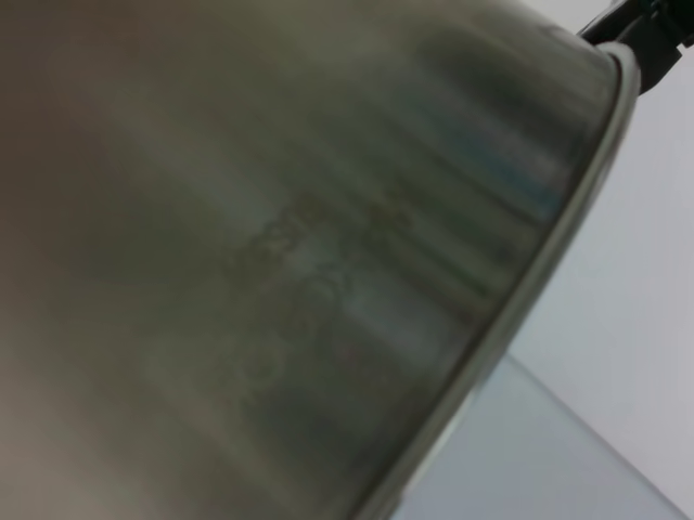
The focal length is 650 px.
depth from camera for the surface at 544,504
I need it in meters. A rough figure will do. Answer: Approximately 0.71 meters.
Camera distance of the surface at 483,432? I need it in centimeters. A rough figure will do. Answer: That's 73 centimeters.
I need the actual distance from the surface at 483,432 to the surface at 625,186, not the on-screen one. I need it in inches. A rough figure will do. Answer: approx 12 inches
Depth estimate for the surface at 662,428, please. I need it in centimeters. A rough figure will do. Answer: I'd estimate 85 centimeters.
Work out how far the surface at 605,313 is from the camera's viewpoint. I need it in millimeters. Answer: Depth: 804 millimeters.
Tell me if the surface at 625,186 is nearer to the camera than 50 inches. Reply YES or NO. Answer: YES
